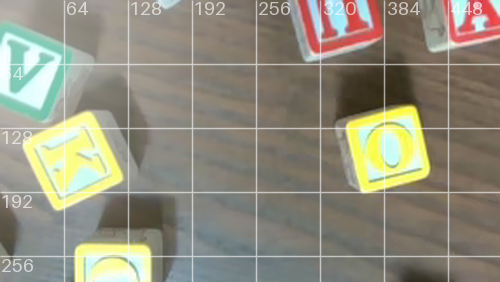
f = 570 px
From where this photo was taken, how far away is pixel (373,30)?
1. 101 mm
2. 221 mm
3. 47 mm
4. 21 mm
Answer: 2
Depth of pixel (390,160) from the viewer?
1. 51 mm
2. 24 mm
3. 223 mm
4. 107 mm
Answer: 3
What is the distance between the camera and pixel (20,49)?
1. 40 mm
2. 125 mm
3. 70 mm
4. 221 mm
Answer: 4
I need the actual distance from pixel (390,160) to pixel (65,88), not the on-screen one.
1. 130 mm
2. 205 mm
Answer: 1
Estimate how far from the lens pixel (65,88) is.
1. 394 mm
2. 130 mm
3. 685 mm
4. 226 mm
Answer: 4
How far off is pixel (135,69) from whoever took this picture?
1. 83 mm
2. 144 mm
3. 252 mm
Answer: 3
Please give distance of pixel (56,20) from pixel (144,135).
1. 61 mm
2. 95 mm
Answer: 1
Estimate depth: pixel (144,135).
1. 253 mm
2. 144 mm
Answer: 1
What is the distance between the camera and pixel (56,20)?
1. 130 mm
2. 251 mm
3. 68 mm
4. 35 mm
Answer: 2
